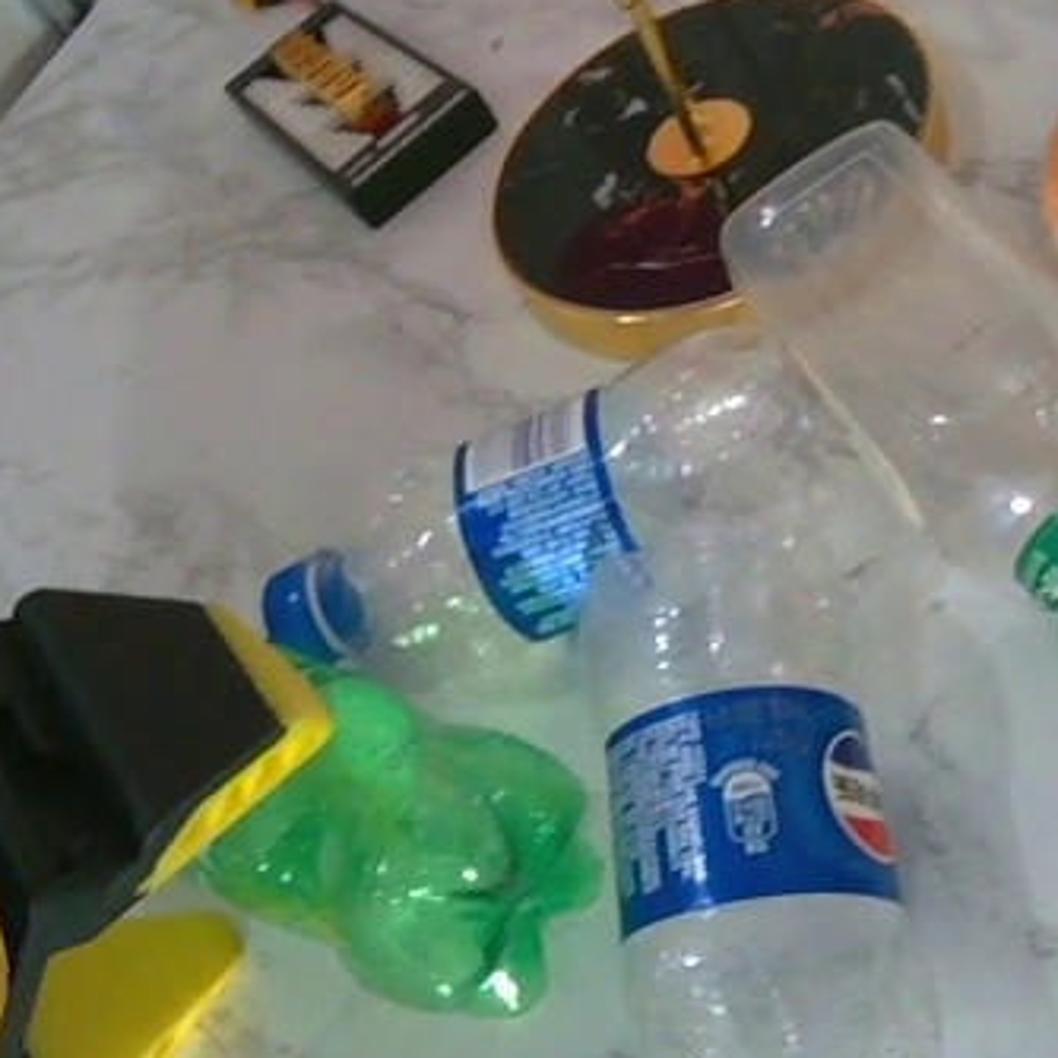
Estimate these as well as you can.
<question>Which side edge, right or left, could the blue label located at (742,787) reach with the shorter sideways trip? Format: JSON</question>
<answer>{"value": "right"}</answer>
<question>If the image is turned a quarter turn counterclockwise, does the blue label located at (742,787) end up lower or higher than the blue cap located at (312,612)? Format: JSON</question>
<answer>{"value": "higher"}</answer>
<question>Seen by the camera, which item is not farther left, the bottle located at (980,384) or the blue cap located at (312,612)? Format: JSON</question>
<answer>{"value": "the bottle"}</answer>
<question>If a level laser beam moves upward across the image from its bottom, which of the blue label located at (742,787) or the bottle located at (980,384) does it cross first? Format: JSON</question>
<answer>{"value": "the blue label"}</answer>
